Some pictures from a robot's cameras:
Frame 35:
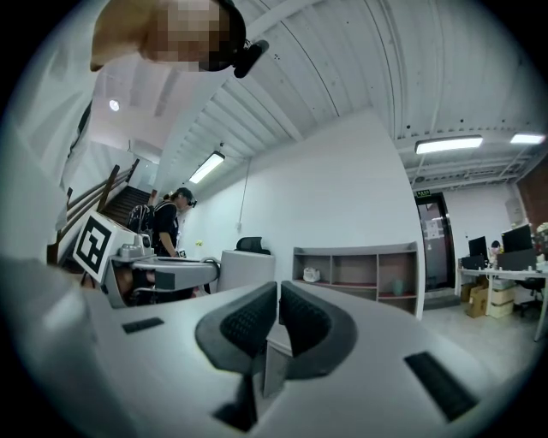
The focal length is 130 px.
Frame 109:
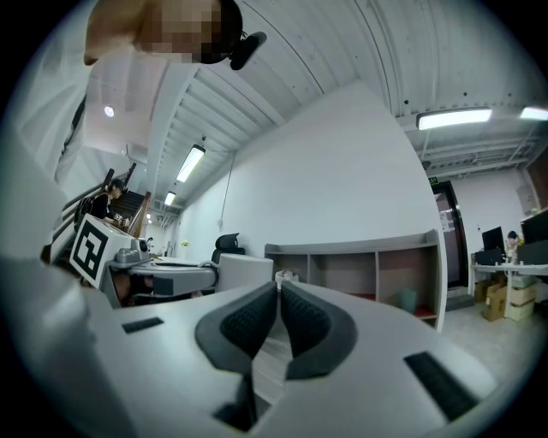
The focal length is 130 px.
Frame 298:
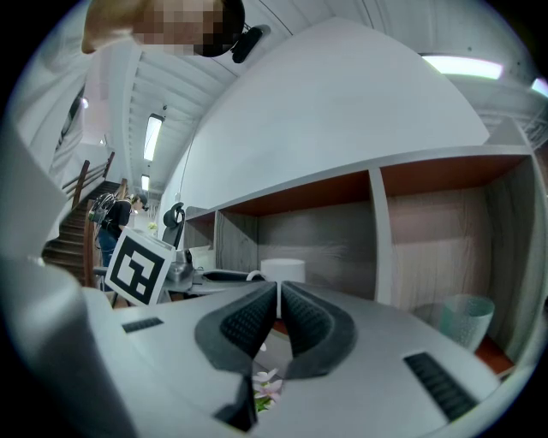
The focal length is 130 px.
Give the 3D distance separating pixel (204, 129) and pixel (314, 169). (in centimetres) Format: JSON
{"value_cm": 138.5}
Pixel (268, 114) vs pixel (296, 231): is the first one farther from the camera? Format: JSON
{"value": true}
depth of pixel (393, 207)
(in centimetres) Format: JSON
{"value_cm": 19.1}
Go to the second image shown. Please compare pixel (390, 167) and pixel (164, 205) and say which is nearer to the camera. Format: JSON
{"value": "pixel (390, 167)"}
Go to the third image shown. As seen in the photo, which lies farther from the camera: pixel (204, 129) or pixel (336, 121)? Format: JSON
{"value": "pixel (204, 129)"}
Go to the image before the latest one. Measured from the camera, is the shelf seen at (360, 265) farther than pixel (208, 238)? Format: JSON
{"value": false}
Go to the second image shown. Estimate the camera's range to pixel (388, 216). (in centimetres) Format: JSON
{"value_cm": 52.6}
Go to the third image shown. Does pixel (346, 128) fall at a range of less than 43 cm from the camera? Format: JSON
{"value": true}
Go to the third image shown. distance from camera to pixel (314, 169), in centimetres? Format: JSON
{"value_cm": 30.0}
